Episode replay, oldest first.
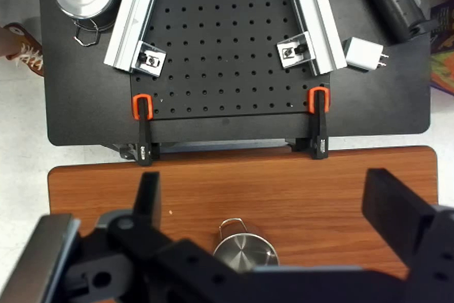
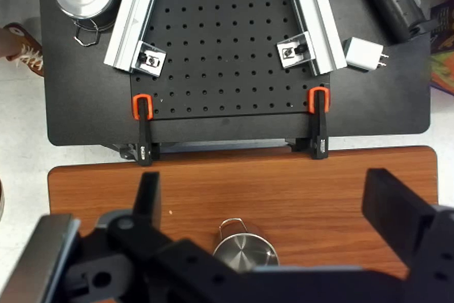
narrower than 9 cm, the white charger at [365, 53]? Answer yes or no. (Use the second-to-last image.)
yes

